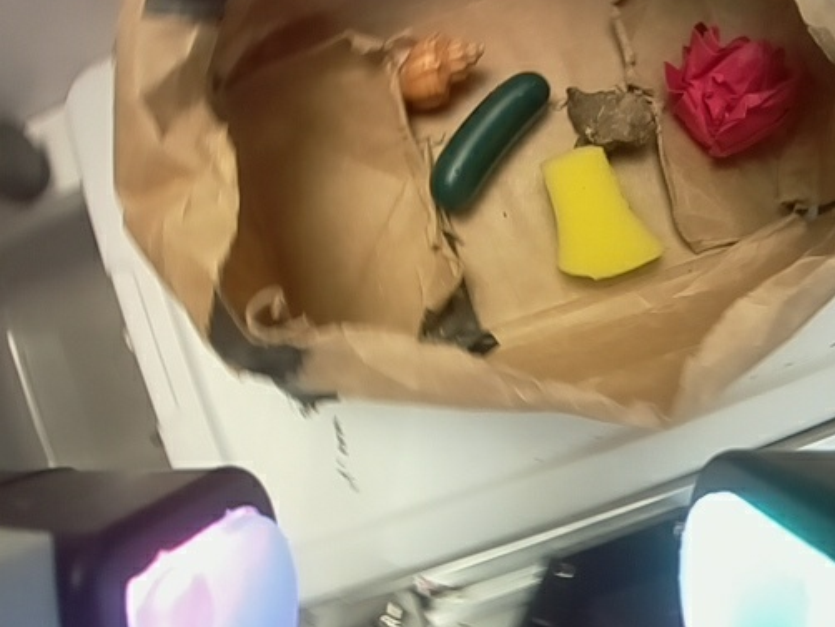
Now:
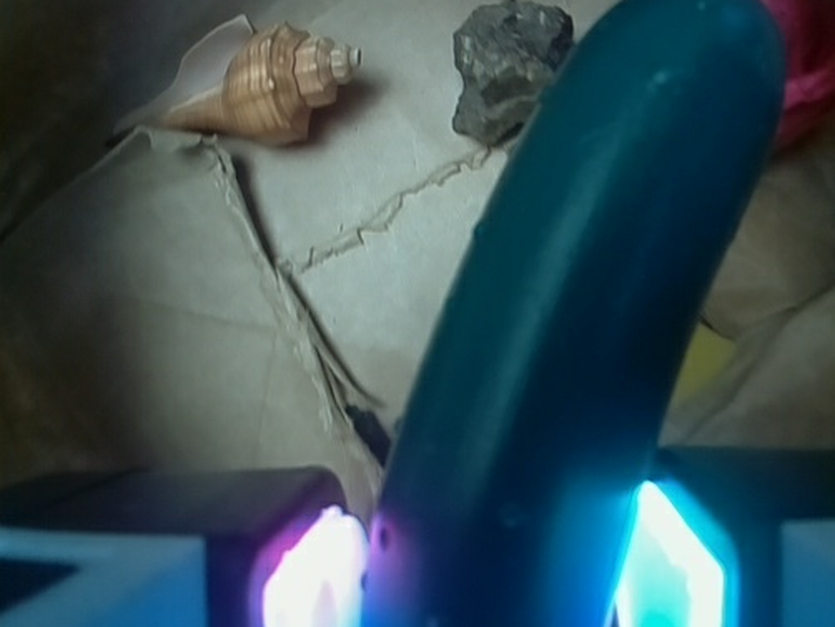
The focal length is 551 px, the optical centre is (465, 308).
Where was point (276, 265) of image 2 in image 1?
[417, 139]
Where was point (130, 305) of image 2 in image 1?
[315, 142]
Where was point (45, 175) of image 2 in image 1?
[283, 47]
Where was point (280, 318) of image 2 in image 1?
[413, 172]
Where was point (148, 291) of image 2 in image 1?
[330, 136]
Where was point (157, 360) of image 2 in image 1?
[322, 181]
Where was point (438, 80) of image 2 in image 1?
[546, 54]
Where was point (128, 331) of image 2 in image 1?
[308, 159]
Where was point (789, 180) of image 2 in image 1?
[747, 161]
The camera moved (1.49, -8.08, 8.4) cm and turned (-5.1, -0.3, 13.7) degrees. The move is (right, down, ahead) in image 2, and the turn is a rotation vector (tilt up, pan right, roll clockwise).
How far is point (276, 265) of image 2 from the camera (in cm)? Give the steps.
Same point in image 1: (417, 139)
Lens distortion: small
Corrected for the turn = (417, 139) rotated by (5.1, 0.3, -13.7) degrees = (373, 101)
Shift in y = 101 - 265 = -164 px
Pixels from centre = 101 - 308 = -207 px
Depth = (focal length · move down - pixels from centre · move ahead) / shift = (551 · (-8.08) - (-207) · 8.4) / (-164) = (-4452.08 - (-1738.8)) / (-164) = -2713.28 / (-164) = 16.5 cm
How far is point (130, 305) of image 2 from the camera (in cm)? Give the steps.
Same point in image 1: (315, 142)
Lens distortion: too large to triangulate
Estimated depth ≈ 16.6 cm
